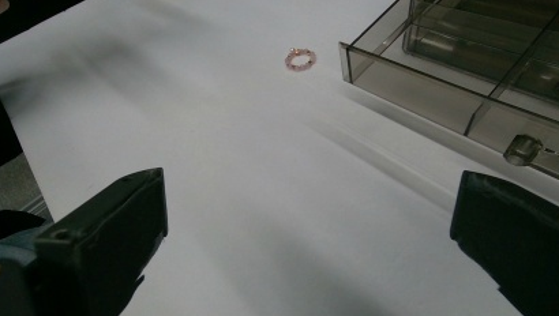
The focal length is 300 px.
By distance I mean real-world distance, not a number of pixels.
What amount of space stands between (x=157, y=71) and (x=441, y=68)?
0.261 m

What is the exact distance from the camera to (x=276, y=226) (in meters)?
0.176

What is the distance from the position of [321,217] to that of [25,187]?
1.291 meters

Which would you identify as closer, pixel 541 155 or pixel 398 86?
pixel 541 155

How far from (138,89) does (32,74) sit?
184 millimetres

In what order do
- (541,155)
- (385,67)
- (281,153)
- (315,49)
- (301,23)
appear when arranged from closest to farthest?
(541,155) → (385,67) → (281,153) → (315,49) → (301,23)

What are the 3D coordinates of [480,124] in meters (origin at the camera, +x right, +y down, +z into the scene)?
(0.094, -0.016, 0.138)

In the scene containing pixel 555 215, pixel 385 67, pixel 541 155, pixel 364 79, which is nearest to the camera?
pixel 555 215

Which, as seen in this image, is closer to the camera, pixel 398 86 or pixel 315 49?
pixel 398 86

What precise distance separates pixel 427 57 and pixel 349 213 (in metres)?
0.140

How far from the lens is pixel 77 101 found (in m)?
0.304

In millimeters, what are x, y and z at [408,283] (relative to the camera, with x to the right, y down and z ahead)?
(62, 61, 144)

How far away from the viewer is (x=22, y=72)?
370mm

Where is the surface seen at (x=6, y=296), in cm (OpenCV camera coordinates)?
(-4.3, 2.2, 4.7)

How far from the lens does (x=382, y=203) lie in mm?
170

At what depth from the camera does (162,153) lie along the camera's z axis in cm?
23.3

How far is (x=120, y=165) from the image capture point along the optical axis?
0.773 ft

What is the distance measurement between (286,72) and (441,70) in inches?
4.70

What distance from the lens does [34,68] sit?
0.371 meters

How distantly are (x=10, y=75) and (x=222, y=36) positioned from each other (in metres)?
0.289

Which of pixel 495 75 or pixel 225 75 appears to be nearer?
pixel 495 75

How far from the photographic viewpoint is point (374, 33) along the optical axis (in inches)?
6.96

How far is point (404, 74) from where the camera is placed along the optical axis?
149 millimetres
